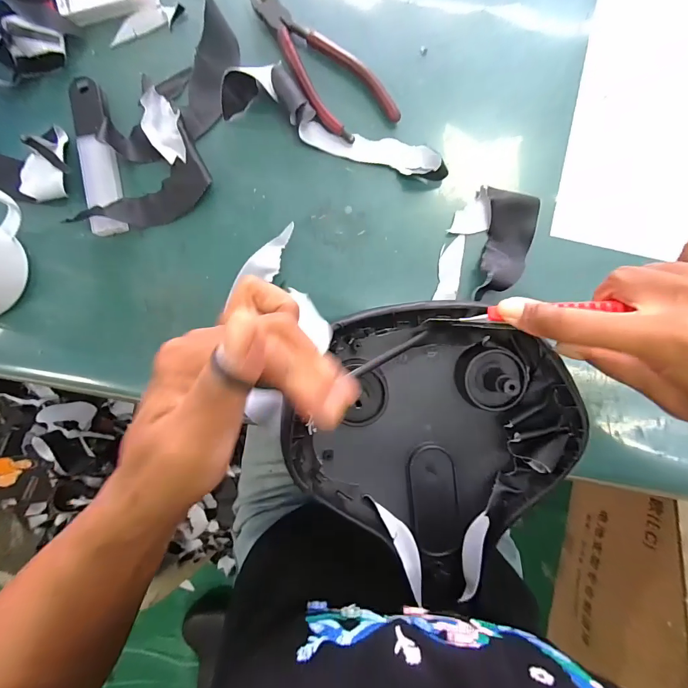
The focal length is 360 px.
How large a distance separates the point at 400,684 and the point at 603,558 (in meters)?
0.976

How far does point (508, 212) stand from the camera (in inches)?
11.00

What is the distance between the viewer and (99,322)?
29.3cm

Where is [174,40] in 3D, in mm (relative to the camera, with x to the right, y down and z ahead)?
(-145, -261, 286)

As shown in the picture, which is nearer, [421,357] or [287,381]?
[287,381]

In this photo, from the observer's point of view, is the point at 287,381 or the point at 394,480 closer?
the point at 287,381

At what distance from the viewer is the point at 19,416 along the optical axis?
61.2 centimetres

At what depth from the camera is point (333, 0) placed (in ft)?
0.928

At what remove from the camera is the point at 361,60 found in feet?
0.937

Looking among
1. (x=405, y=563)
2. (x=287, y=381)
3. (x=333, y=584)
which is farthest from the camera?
(x=333, y=584)

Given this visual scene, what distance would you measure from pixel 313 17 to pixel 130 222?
22.7cm

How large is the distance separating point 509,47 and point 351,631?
1.381 feet

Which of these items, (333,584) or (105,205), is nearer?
(105,205)

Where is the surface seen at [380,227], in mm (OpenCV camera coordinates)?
(30, -97, 288)

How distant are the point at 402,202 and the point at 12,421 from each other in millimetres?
733

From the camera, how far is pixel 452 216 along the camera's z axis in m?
0.287

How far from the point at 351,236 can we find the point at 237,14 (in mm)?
213

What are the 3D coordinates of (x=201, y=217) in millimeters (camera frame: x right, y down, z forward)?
(-117, -105, 284)

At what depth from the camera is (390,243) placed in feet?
0.949

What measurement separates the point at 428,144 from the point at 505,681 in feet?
1.079

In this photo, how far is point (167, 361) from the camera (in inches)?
5.66

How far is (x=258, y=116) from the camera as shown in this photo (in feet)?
0.938

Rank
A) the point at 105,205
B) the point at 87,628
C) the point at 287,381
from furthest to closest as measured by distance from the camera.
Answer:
the point at 105,205 → the point at 87,628 → the point at 287,381
